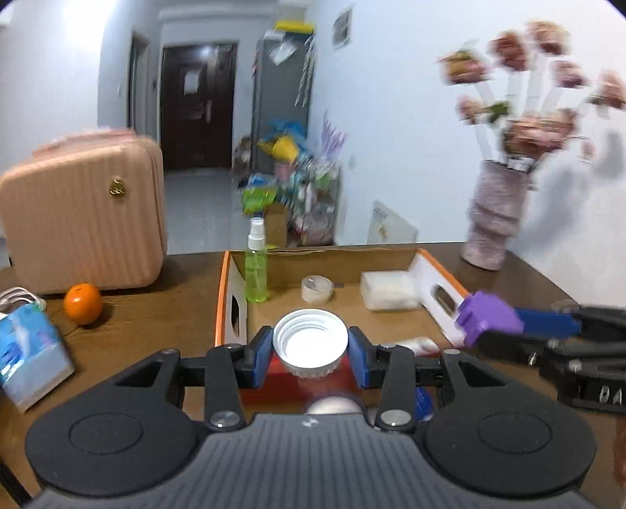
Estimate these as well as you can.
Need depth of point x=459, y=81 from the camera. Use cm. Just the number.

31.6

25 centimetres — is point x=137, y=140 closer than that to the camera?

No.

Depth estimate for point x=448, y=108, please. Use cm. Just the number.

92.1

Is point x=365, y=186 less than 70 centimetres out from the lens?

No.

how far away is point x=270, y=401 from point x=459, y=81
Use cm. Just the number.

47.1

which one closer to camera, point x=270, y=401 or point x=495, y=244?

point x=270, y=401

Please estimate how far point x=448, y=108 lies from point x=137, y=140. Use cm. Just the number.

104.9

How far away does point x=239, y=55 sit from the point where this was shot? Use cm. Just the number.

346.6

